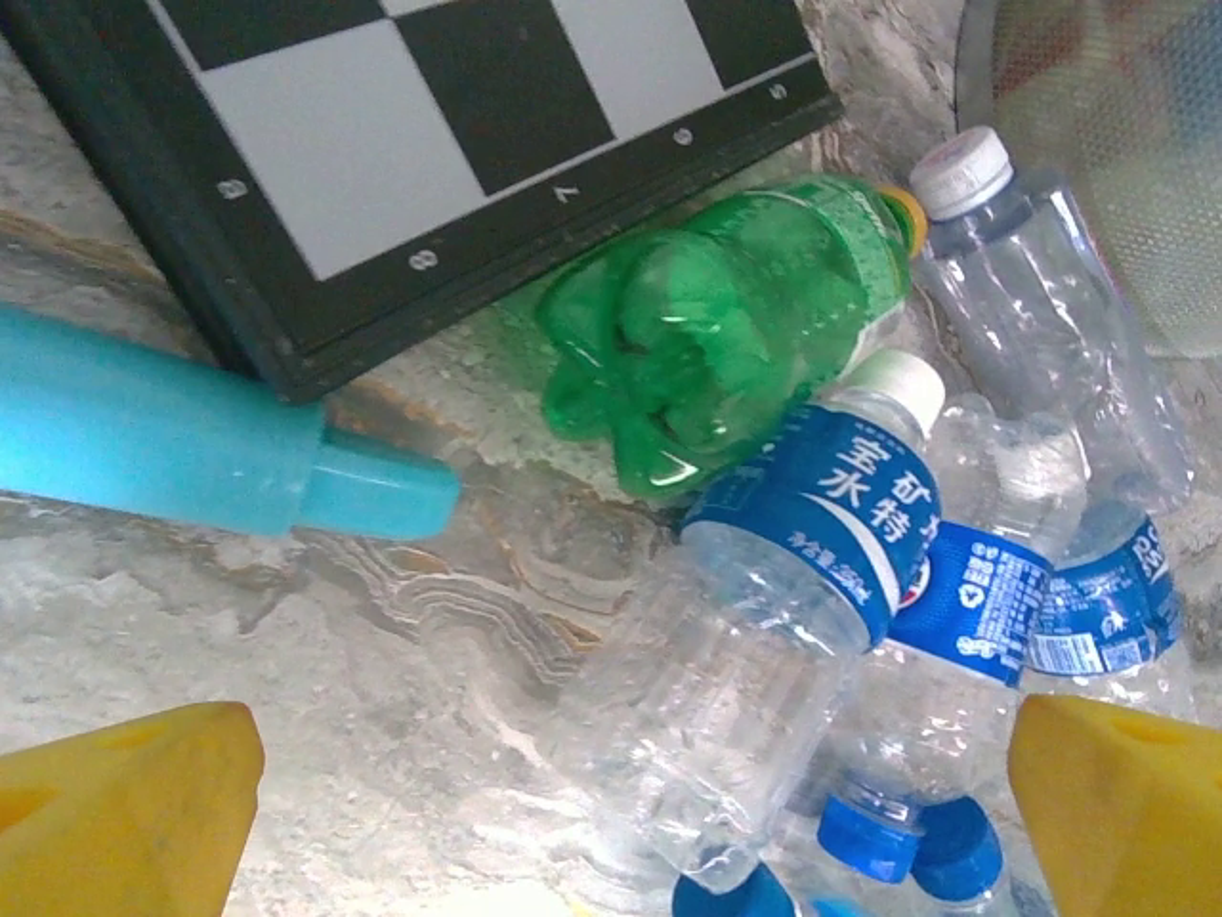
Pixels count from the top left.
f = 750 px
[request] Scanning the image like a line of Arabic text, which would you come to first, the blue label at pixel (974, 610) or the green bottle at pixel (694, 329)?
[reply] the blue label
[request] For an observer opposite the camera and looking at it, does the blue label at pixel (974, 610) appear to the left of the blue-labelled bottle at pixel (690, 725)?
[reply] yes
